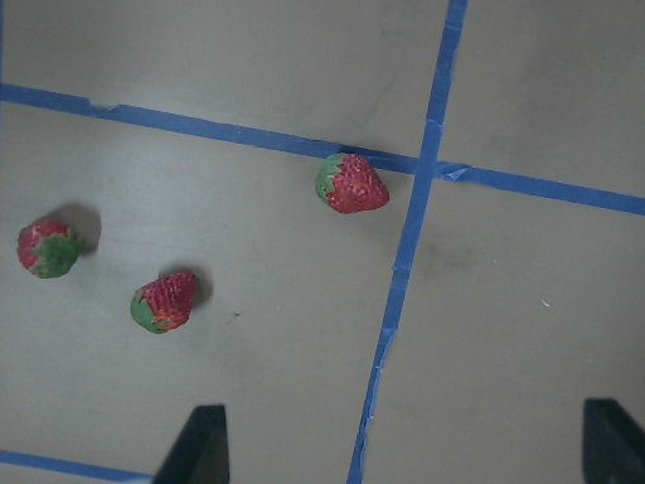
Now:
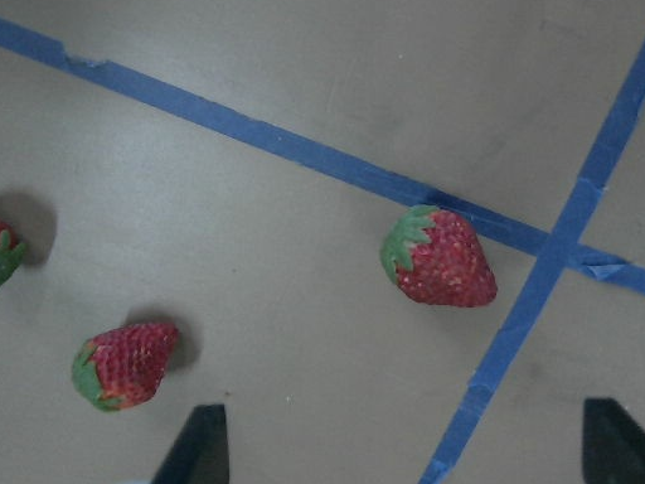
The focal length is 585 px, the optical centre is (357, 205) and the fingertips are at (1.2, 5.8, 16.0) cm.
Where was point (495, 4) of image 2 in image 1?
[352, 25]
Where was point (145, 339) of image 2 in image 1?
[175, 282]
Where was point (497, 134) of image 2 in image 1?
[371, 103]
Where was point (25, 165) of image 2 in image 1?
[74, 184]
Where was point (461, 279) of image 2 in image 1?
[364, 190]
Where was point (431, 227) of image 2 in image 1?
[341, 163]
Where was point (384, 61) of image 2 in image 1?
[294, 72]
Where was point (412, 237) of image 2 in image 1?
[331, 172]
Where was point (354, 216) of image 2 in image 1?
[296, 172]
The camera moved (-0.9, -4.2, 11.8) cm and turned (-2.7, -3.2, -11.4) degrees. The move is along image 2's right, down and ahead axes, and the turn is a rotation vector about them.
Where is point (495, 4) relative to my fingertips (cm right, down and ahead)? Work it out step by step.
Match in image 1: (352, 25)
Lens distortion: small
Without the rotation = (352, 25) rotated by (2.7, 3.2, 11.4) degrees = (424, 0)
Shift in x = 424 - 495 = -71 px
Pixels from centre = 424 - 357 = 67 px
Depth = (focal length * move right - pixels from centre * move ahead) / shift = (585 * (-0.9) - 67 * 11.8) / (-71) = (-526.5 - 790.6) / (-71) = -1317.1 / (-71) = 18.6 cm
Right of the camera = (x - centre x) * depth / focal length = (495 - 357) * 18.6 / 585 = 4.4 cm
Down from the camera = (y - centre y) * depth / focal length = (4 - 205) * 18.6 / 585 = -6.4 cm
Offset = (right, down, depth) - fingertips = (4.4, -6.4, 18.6) - (1.2, 5.8, 16.0) = (3.2, -12.2, 2.6) cm
Between the fingers? no
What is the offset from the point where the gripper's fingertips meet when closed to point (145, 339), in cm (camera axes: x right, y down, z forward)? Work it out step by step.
Match in image 1: (175, 282)
Lens distortion: small
Without the rotation = (175, 282) rotated by (2.7, 3.2, 11.4) degrees = (202, 220)
Shift in y = 220 - 339 = -119 px
Pixels from centre = 220 - 205 = 15 px
Depth = (focal length * move down - pixels from centre * move ahead) / shift = (585 * (-4.2) - 15 * 11.8) / (-119) = (-2457 - 177) / (-119) = -2634 / (-119) = 22.1 cm
Right of the camera = (x - centre x) * depth / focal length = (145 - 357) * 22.1 / 585 = -8.0 cm
Down from the camera = (y - centre y) * depth / focal length = (339 - 205) * 22.1 / 585 = 5.1 cm
Offset = (right, down, depth) - fingertips = (-8.0, 5.1, 22.1) - (1.2, 5.8, 16.0) = (-9.2, -0.7, 6.1) cm
Between the fingers? no
